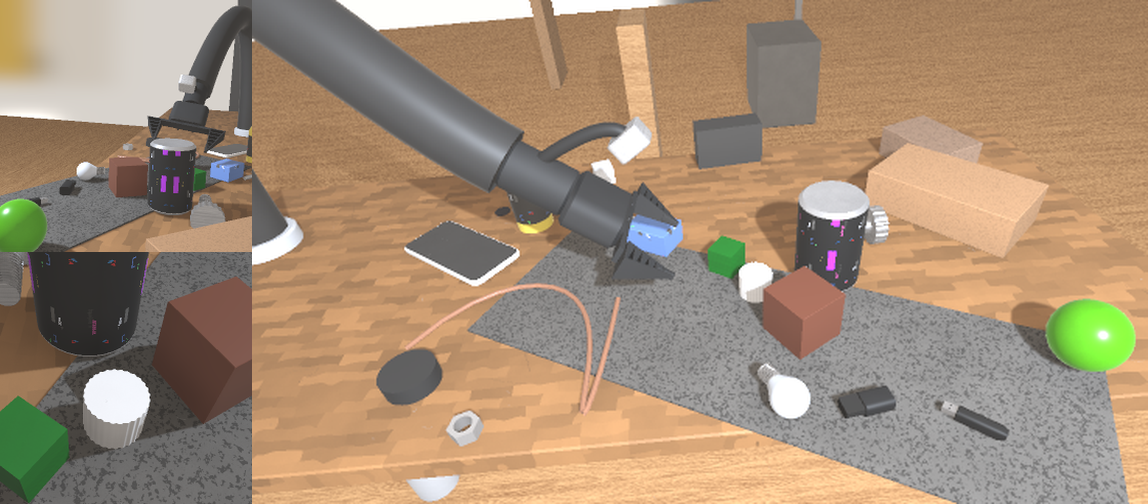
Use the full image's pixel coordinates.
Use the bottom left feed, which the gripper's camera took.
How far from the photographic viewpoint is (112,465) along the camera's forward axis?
0.638ft

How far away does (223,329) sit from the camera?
0.627 ft

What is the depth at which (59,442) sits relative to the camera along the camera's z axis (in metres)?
0.170

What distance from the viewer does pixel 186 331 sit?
19.6cm

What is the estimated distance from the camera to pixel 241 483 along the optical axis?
196 mm
